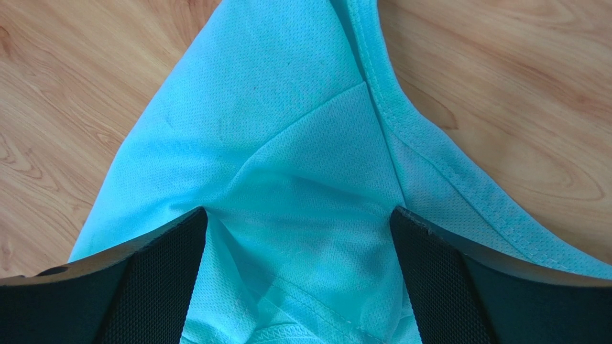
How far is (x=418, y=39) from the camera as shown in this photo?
0.428 feet

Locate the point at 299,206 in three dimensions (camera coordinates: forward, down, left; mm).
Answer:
(144, 16, 1)

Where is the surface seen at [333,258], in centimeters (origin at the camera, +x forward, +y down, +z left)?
(14.6, 4.2, -1.5)

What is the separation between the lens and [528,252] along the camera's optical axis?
130 mm

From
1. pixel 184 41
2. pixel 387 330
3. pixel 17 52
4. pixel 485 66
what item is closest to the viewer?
pixel 485 66

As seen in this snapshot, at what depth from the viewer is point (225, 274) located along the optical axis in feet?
0.496

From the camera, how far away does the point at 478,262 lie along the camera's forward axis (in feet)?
0.249

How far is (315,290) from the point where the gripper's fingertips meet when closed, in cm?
4.2

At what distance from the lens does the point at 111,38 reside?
181 millimetres

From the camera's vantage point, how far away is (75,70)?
19.6 cm

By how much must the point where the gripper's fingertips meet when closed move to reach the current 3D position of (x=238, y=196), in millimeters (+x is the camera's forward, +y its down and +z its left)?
(-3, -5, 30)

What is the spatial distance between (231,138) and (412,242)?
0.089 m

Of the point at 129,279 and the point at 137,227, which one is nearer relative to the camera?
the point at 129,279

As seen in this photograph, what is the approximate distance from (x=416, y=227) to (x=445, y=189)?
0.105ft

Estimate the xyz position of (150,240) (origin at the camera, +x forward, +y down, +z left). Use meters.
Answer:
(0.096, 0.022, 0.048)

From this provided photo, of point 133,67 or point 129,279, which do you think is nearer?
point 129,279

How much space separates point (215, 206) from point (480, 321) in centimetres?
11.5

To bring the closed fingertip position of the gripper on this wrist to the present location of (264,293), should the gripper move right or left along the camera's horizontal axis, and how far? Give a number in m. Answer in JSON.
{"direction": "left", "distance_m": 0.019}

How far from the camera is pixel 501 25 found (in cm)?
12.0

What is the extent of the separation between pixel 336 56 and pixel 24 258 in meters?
0.308

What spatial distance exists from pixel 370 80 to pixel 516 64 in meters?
0.056

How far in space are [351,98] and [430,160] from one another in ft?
0.142

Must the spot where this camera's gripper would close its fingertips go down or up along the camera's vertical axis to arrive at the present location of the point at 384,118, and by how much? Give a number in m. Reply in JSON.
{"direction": "up", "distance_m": 0.040}

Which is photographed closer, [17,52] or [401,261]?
[401,261]

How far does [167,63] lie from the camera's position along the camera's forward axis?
172 mm

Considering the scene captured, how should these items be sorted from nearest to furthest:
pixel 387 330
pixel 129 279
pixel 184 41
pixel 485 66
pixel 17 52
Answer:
pixel 129 279
pixel 485 66
pixel 387 330
pixel 184 41
pixel 17 52

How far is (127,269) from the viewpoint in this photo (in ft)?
0.258
